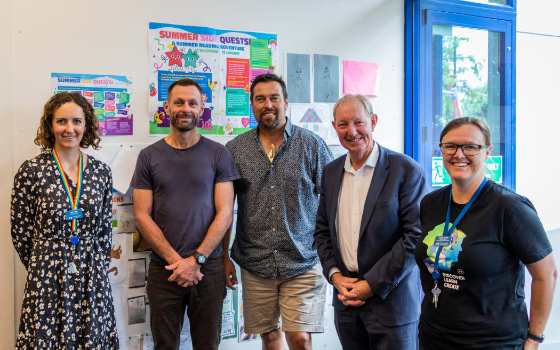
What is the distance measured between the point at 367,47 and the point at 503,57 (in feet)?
3.70

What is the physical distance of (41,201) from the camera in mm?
1939

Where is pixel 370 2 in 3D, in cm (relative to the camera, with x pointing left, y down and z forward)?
(-67, -128, 290)

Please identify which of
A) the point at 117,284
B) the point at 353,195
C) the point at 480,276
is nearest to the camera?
the point at 480,276

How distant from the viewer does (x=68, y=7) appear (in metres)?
2.28

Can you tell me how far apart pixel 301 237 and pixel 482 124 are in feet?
3.69

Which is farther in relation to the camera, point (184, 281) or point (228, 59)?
point (228, 59)

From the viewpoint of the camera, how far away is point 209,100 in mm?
2582

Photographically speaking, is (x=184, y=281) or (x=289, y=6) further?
(x=289, y=6)

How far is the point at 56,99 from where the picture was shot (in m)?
2.02

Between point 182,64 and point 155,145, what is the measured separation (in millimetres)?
620

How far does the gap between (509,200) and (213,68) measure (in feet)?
6.25

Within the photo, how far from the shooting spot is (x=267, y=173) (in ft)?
7.25

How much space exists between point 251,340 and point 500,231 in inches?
75.2

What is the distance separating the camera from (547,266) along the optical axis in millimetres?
1332

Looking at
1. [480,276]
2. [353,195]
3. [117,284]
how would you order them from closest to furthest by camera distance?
[480,276]
[353,195]
[117,284]

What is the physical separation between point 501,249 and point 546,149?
2.47 metres

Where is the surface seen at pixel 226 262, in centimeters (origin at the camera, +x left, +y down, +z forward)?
(32, 53, 237)

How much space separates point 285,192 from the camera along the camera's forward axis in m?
2.21

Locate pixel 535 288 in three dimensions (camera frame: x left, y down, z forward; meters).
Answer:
(-0.88, 0.39, 1.36)

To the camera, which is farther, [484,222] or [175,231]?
[175,231]

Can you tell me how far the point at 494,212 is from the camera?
53.7 inches

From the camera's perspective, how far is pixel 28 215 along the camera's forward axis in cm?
200
